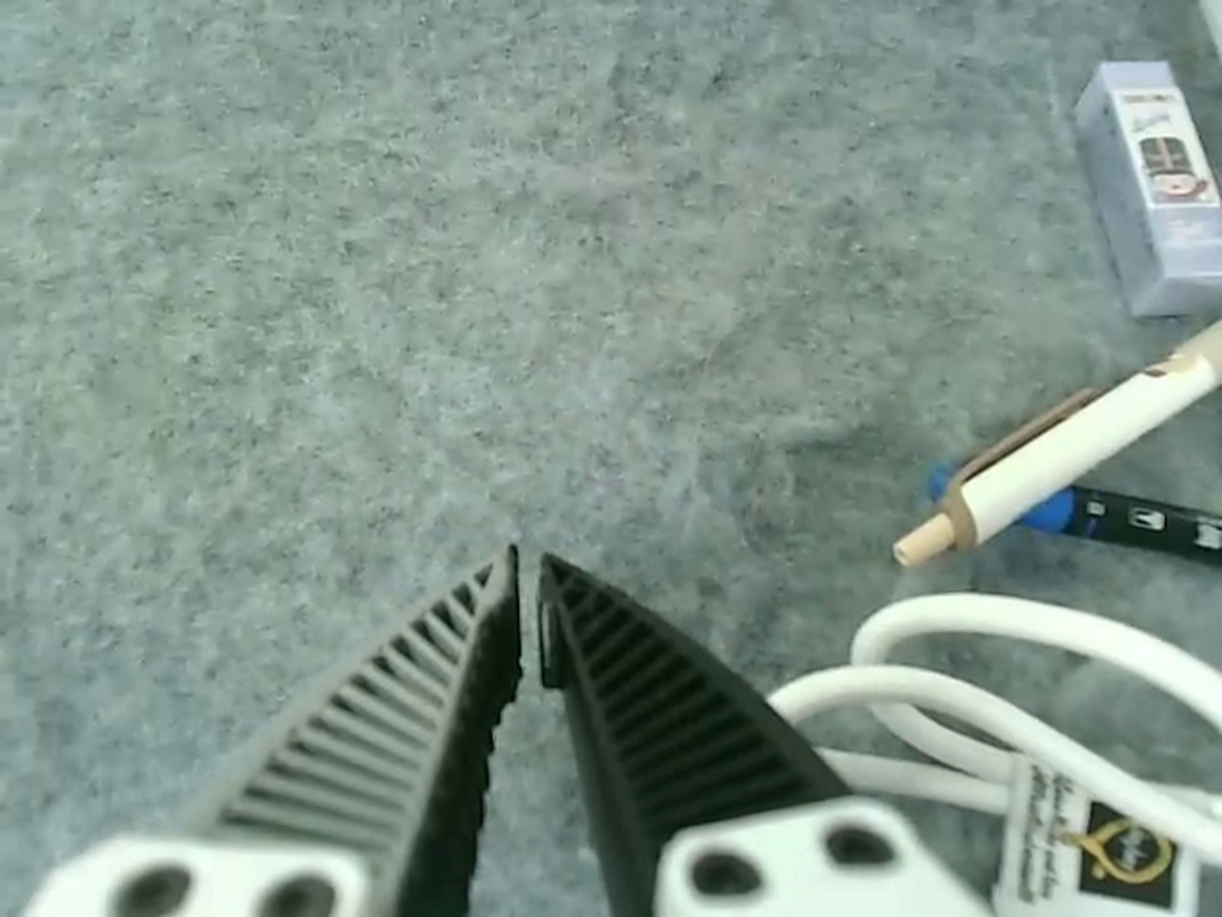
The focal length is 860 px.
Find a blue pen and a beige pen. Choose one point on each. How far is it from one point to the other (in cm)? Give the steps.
Blue pen: at (1119, 514), depth ≈ 16.4 cm
Beige pen: at (1081, 436), depth ≈ 16.5 cm
Gap in the image plane ≈ 1.6 cm
Depth gap = 16.5 − 16.4 = 0.1 cm
Straight-line distance = √(gap in the image plane² + depth gap²) = √(1.6² + 0.1²) = 1.6 cm
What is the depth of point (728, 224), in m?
0.20
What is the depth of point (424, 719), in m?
0.10
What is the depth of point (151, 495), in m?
0.19
